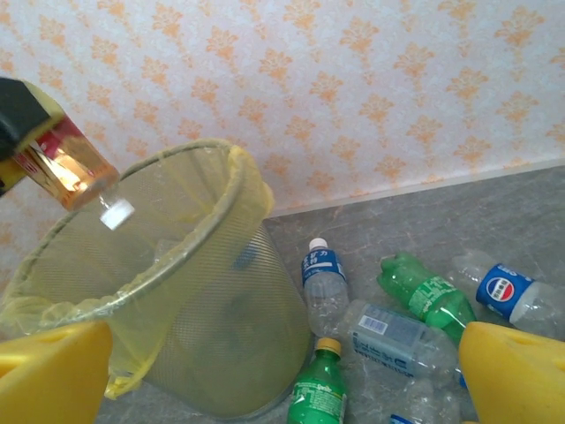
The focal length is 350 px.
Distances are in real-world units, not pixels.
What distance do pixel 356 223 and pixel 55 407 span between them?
0.594m

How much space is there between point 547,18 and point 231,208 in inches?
20.20

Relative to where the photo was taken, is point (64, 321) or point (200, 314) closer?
point (64, 321)

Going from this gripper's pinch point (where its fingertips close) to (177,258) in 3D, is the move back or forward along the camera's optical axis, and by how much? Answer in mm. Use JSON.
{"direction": "forward", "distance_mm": 170}

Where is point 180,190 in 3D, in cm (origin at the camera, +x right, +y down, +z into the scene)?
(-14.7, -2.6, 47.9)

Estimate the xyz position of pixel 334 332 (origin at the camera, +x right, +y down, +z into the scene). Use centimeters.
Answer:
(6.1, 15.6, 43.6)

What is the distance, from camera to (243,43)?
1.850ft

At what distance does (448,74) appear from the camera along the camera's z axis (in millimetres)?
540

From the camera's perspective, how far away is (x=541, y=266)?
17.51 inches

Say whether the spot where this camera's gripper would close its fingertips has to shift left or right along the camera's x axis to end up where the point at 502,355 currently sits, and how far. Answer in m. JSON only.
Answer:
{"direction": "right", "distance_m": 0.048}

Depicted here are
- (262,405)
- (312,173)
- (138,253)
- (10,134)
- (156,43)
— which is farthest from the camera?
(312,173)

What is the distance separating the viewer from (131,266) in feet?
1.539

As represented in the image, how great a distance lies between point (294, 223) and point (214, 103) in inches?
10.93

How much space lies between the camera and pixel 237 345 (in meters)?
0.348

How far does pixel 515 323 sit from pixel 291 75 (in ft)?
1.566

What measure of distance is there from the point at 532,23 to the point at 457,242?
324 millimetres

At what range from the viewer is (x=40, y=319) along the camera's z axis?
274mm

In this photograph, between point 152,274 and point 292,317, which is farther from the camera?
point 292,317

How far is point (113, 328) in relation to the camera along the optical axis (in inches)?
10.53

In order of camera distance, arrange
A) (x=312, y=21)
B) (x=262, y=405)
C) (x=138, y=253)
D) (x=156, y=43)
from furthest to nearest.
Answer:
(x=156, y=43)
(x=312, y=21)
(x=138, y=253)
(x=262, y=405)

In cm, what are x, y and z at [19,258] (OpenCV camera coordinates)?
(-54.9, 10.1, 70.4)

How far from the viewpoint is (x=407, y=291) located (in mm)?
434

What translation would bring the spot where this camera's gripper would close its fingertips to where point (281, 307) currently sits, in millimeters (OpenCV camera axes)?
(-6, 80, 311)

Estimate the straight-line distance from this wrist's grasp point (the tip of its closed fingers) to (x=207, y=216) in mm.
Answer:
205

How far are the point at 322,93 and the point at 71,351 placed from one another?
58.0cm

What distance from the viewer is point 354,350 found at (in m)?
0.452

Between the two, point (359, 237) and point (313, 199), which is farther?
point (313, 199)
